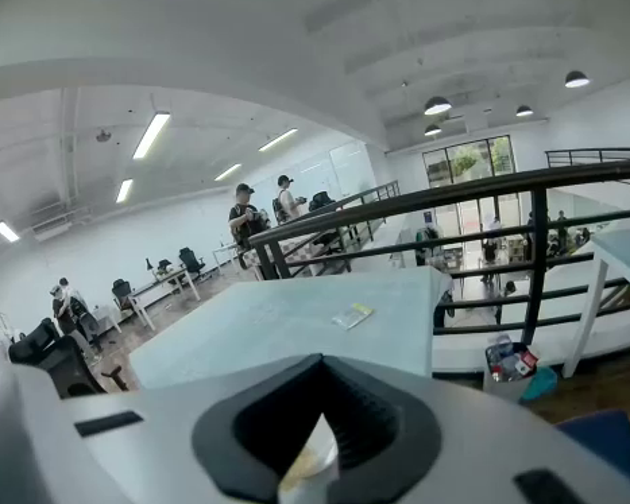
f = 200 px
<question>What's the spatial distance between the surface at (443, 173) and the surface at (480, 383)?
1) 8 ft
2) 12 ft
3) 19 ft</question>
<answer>3</answer>
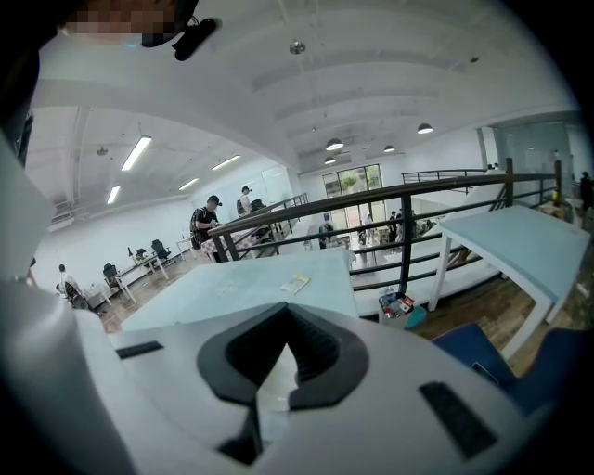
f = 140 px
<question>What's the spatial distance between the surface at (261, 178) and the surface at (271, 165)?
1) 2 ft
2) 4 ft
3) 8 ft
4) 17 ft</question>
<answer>1</answer>
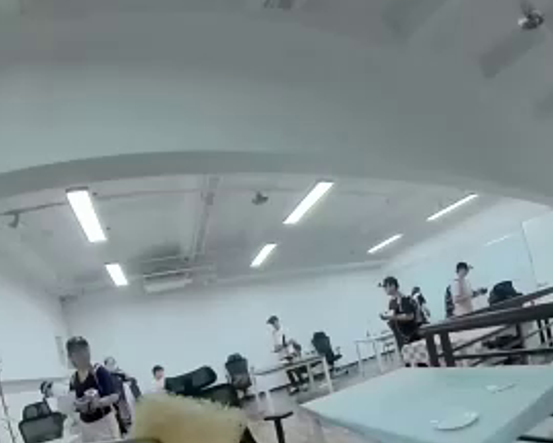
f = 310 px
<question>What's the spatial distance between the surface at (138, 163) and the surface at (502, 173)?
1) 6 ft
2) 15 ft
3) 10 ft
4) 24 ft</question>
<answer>3</answer>
